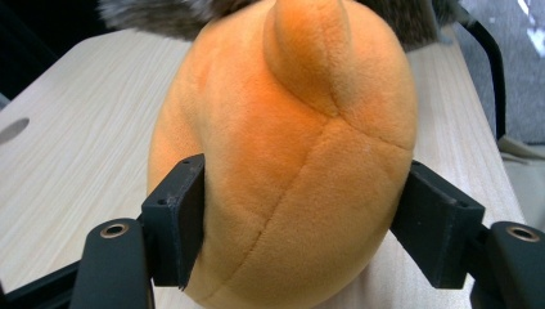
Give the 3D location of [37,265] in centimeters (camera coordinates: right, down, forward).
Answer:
(-17.3, 8.2, 20.5)

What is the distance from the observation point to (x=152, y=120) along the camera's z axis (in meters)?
0.284

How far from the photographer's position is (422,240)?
0.260 ft

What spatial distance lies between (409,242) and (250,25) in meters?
0.080

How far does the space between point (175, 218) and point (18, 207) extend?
0.939ft

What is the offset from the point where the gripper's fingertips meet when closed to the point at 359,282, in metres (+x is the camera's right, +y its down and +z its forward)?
(0.034, 0.056, 0.025)

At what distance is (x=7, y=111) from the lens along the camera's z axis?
41.4cm

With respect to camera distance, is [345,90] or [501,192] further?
[501,192]

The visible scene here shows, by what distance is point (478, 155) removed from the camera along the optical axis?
163mm

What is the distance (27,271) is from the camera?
205 mm

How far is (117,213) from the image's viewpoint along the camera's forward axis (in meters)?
0.216

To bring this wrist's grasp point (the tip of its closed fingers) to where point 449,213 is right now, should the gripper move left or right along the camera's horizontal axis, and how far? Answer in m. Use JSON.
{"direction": "right", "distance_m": 0.035}

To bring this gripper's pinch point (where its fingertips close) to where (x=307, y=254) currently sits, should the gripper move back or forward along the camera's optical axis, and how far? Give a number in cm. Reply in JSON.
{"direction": "back", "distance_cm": 3.8}

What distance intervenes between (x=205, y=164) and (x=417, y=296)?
11.6 cm

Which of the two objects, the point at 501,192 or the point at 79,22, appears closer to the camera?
the point at 501,192

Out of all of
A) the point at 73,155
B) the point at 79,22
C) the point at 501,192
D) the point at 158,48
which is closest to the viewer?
the point at 501,192

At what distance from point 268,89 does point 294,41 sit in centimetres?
1.3

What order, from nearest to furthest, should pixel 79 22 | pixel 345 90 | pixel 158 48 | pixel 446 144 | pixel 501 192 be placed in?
pixel 345 90
pixel 501 192
pixel 446 144
pixel 158 48
pixel 79 22

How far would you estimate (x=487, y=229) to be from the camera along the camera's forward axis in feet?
0.227

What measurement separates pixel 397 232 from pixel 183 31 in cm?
12.8

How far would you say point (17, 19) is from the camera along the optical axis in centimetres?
112.0

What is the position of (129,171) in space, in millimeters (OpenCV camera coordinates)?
(-126, 15, 243)

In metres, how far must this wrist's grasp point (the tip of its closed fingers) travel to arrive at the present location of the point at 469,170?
0.113

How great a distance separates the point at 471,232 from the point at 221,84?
0.247 feet

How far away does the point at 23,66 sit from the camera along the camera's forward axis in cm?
169.7

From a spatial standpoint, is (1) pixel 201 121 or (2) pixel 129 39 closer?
(1) pixel 201 121

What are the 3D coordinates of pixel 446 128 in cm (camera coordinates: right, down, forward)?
(11.4, -1.7, 18.1)
